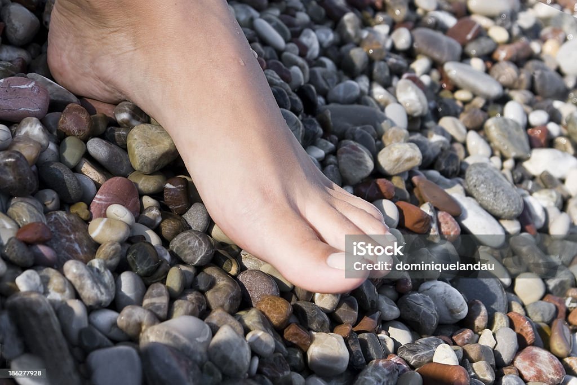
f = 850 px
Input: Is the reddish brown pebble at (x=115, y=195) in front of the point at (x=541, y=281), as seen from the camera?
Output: yes
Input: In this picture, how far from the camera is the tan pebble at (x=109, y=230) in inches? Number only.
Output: 21.2
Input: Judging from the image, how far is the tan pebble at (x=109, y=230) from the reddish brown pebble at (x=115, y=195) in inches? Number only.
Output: 1.4
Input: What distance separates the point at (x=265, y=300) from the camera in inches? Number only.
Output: 21.7
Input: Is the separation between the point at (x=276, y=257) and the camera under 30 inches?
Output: yes
